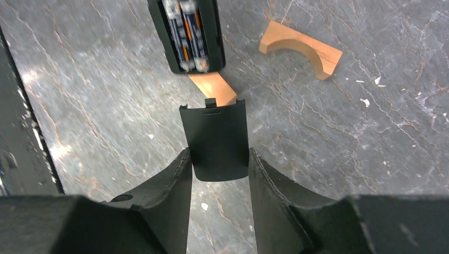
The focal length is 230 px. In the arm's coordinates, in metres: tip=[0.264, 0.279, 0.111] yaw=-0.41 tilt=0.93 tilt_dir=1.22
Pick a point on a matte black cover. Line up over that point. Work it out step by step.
Matte black cover: at (215, 129)
Going straight down, the gripper lands at: (221, 153)
Offset right in the picture ~ -0.002 m
Offset up in the picture ~ 0.015 m
Picture right, in the arm's axes = (cos(yaw), sin(yaw)) = (cos(-0.41), sin(-0.41)) = (0.917, -0.399)
Picture up, in the arm's axes = (-sin(yaw), cos(yaw)) = (0.399, 0.917)
Move = offset right * picture right + offset up * picture up = -0.002 * (0.917, -0.399) + 0.015 * (0.399, 0.917) = (0.004, 0.015) m
Target = tip + move = (0.264, 0.279) + (0.004, 0.015) = (0.268, 0.294) m
Distance to move = sqrt(0.004**2 + 0.015**2) = 0.016 m
Already lined up (within 0.02 m)? 0.016 < 0.02, so yes
